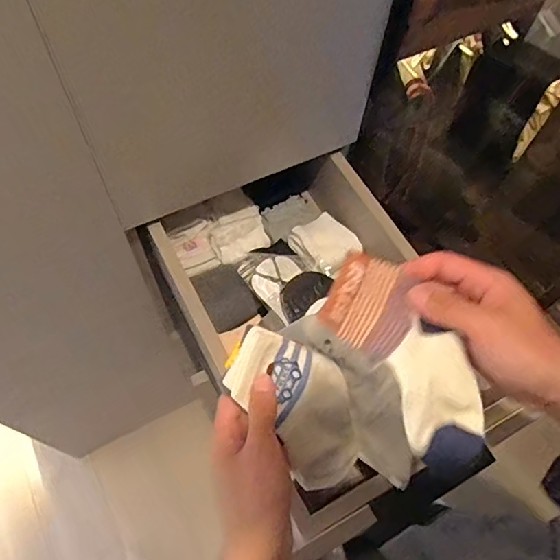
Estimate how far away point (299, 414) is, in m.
0.416
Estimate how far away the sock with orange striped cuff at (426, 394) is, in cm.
35.4
